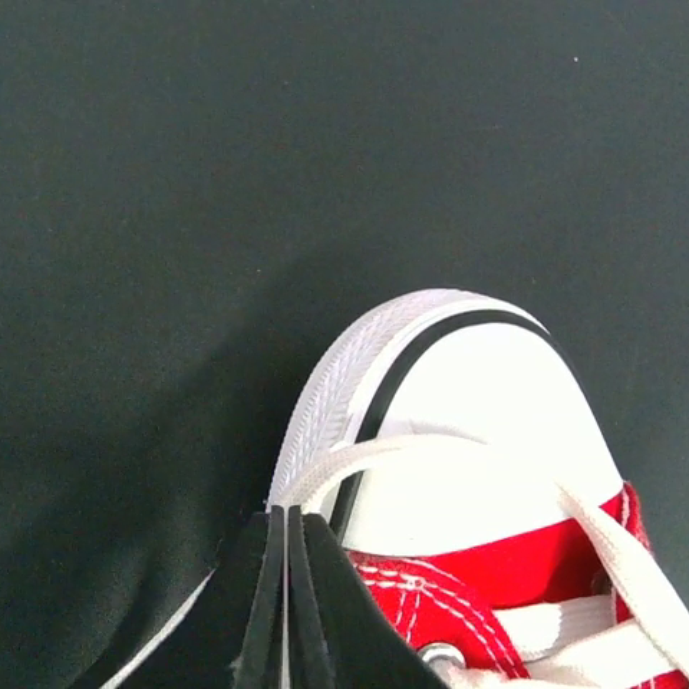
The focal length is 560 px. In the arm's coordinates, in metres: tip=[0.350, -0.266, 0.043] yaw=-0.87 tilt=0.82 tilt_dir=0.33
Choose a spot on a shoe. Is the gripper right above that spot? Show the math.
Shoe: at (444, 444)
Spot straight below the gripper: (230, 538)
Offset right in the image ≈ 0.023 m
Offset up in the image ≈ 0.017 m
Image right, in the arm's axes = (cos(yaw), sin(yaw)) = (cos(-0.87), sin(-0.87)) = (0.645, -0.764)
Image up, in the arm's axes = (-sin(yaw), cos(yaw)) = (0.764, 0.645)
Move = offset right * image right + offset up * image up = 0.023 * (0.645, -0.764) + 0.017 * (0.764, 0.645) = (0.028, -0.007) m
New position = tip + move = (0.350, -0.266) + (0.028, -0.007) = (0.378, -0.273) m
Distance to move = sqrt(0.028^2 + (-0.007)^2) = 0.029 m
Lined up (within 0.02 m)? 0.029 >= 0.02, so no
